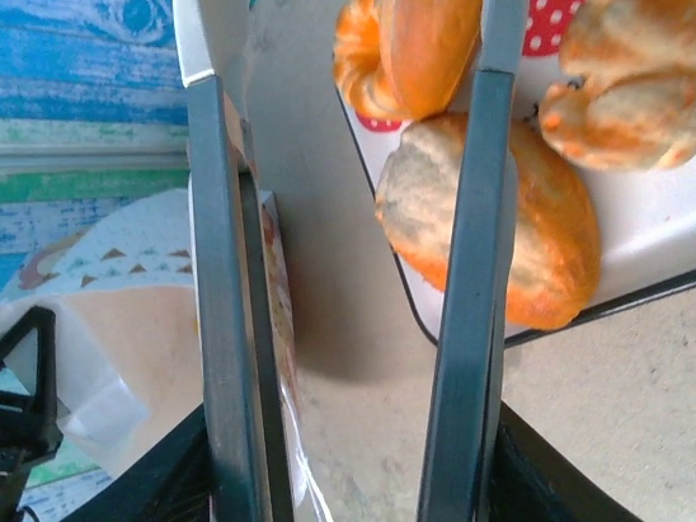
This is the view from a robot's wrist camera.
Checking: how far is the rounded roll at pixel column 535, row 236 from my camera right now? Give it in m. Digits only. 0.215
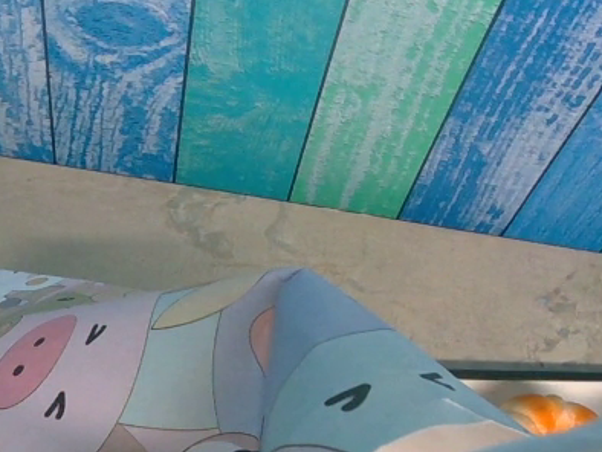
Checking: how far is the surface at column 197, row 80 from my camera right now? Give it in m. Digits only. 0.424
